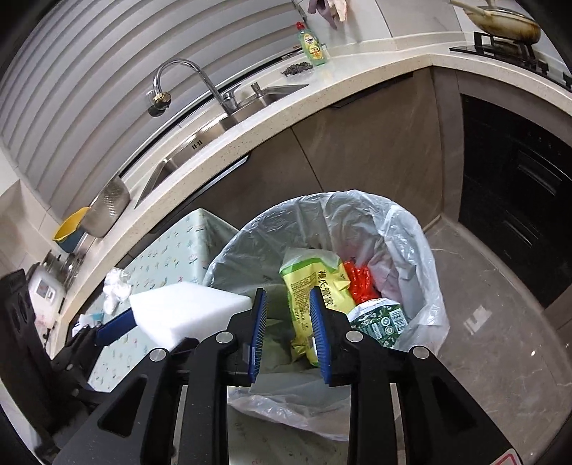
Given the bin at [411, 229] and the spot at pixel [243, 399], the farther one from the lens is the bin at [411, 229].
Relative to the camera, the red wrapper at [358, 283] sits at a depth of 0.299 m.
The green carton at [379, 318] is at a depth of 0.248 m.
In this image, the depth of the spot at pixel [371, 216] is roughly 0.239 m.
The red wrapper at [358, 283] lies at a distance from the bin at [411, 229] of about 0.140 m.
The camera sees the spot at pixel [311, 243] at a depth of 0.331 m.
